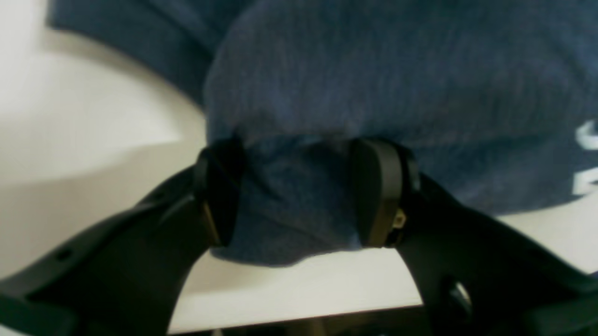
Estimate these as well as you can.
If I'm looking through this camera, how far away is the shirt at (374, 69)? It's about 9.3 centimeters away.
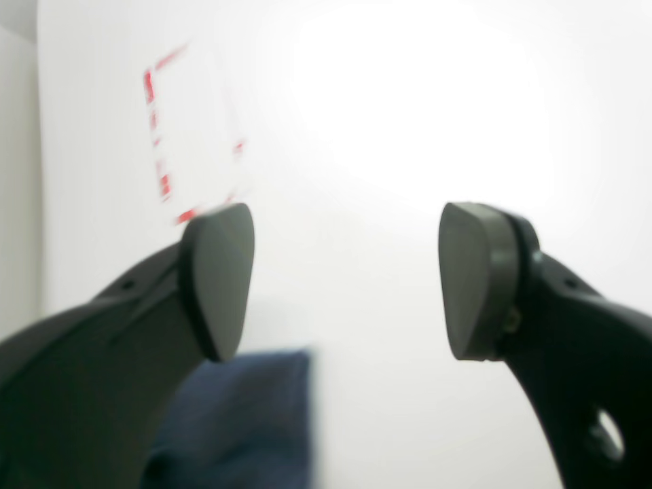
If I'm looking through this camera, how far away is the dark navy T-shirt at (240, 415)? It's about 25.6 centimeters away.
